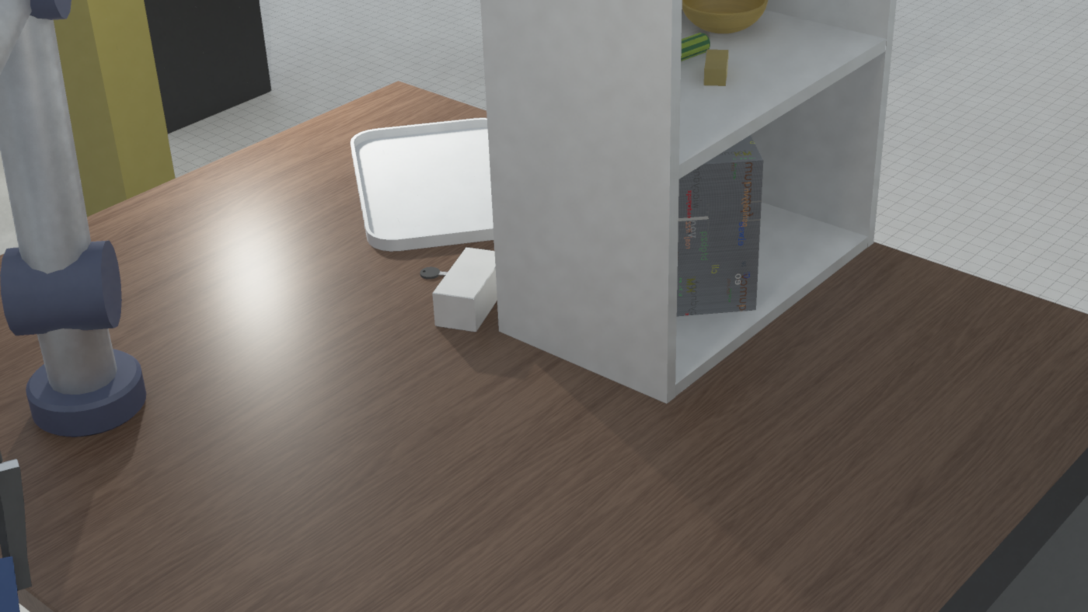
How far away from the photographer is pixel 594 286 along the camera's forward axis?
138.7cm

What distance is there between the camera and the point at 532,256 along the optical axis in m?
1.426

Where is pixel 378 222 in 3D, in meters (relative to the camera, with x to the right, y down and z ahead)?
(-0.189, -0.095, 1.709)

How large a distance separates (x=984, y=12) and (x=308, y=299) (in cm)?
295.4

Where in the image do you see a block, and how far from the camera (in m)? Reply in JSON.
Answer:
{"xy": [716, 67], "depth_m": 1.411}

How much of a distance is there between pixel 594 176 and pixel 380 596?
1.353 ft

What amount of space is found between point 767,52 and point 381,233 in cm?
48.3

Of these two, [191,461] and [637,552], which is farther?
[191,461]

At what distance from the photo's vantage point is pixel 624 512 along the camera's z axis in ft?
4.125

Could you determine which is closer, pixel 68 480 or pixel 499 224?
pixel 68 480

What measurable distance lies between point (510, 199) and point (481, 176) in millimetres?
395

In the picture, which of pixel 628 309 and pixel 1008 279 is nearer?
pixel 628 309

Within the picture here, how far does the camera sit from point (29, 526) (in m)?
1.267

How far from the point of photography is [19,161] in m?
1.274

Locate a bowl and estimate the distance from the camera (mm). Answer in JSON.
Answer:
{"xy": [723, 14], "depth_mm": 1494}

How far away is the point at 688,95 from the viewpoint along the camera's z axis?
1.399 m

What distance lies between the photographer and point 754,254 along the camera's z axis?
57.72 inches

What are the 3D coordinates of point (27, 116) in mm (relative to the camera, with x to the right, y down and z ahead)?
(-435, -160, 1259)

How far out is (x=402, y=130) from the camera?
6.250 feet
